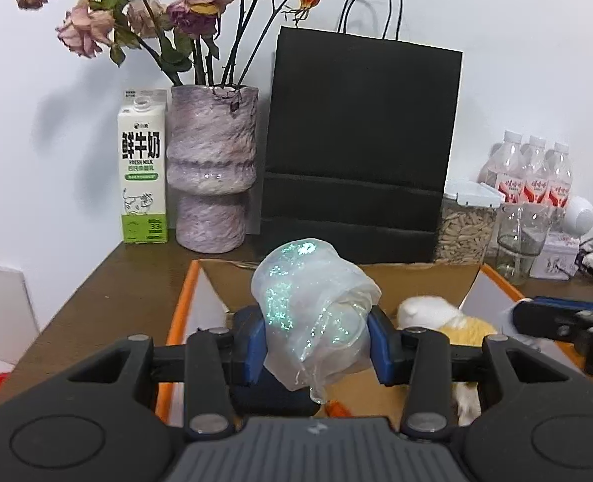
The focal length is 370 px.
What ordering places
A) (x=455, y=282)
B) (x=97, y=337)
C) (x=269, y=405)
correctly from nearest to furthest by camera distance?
(x=269, y=405) → (x=97, y=337) → (x=455, y=282)

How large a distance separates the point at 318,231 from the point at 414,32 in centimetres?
35.9

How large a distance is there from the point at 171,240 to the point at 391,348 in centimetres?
52.4

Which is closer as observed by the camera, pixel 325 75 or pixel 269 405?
pixel 269 405

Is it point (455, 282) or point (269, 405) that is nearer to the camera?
point (269, 405)

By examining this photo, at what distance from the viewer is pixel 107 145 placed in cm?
59.4

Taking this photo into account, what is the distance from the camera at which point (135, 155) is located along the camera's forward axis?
50.1 centimetres

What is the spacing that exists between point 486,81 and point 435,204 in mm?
259

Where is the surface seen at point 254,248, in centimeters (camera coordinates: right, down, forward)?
(-6.4, 1.1, 57.2)

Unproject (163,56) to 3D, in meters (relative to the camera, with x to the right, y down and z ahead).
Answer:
(-0.177, -0.236, 0.421)

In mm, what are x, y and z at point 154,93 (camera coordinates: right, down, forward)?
(-216, -217, 498)

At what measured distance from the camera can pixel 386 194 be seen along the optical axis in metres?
0.507

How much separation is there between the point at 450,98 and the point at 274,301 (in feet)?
1.411

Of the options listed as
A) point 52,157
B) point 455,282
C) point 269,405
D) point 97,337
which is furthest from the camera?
point 52,157

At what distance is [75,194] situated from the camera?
0.628 meters

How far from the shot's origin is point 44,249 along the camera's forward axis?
0.675 m

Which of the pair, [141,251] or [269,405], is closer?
[269,405]

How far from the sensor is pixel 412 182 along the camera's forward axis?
496 mm

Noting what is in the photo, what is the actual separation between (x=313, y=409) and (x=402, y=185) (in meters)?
0.342

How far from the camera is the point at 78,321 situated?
360 mm

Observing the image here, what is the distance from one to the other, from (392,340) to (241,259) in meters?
0.441

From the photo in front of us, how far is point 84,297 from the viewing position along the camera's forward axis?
1.326 feet

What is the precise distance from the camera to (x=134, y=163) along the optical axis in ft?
1.656
